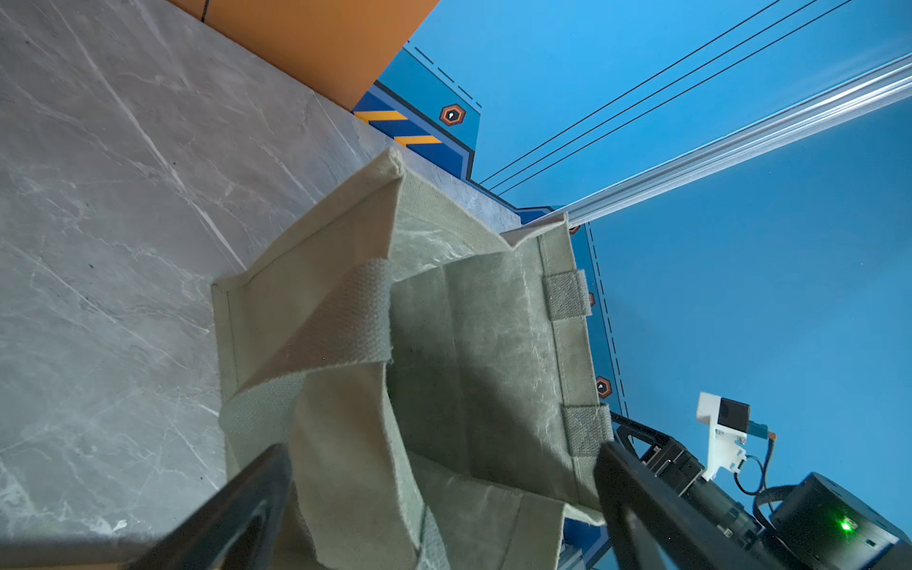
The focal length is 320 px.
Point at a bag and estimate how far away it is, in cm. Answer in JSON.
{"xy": [387, 293], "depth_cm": 13.6}
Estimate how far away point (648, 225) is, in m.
0.741
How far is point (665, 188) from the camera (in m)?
0.714
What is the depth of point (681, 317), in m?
0.666
